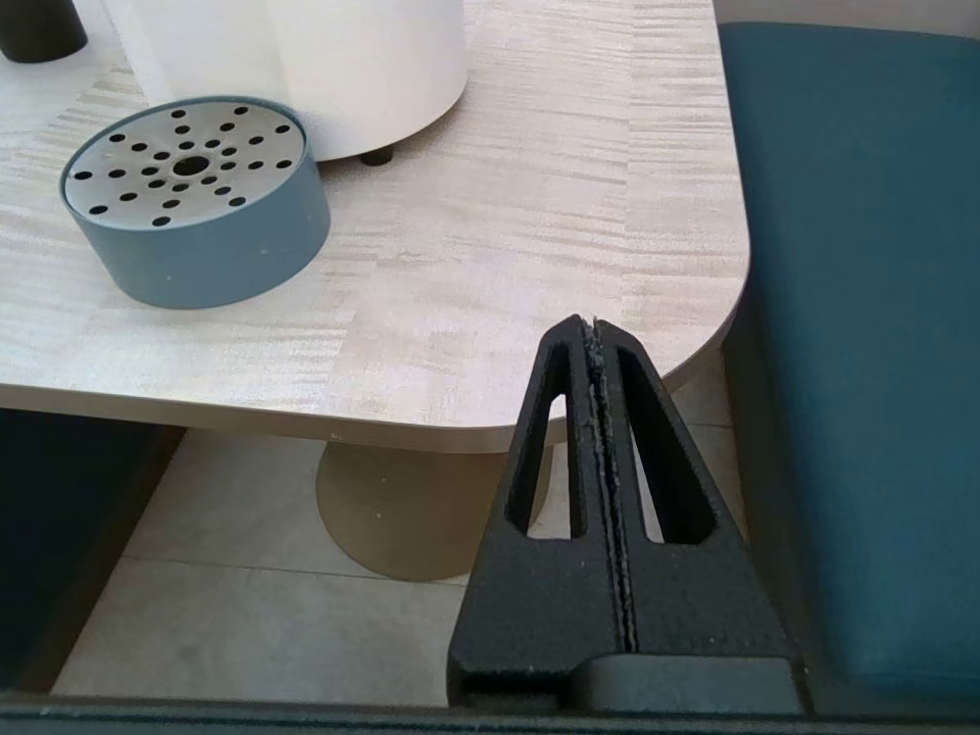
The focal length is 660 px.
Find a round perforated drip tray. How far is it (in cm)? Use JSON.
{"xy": [191, 185], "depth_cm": 32.6}
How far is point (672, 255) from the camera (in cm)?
35.6
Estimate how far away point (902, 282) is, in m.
0.767
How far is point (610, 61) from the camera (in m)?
0.501
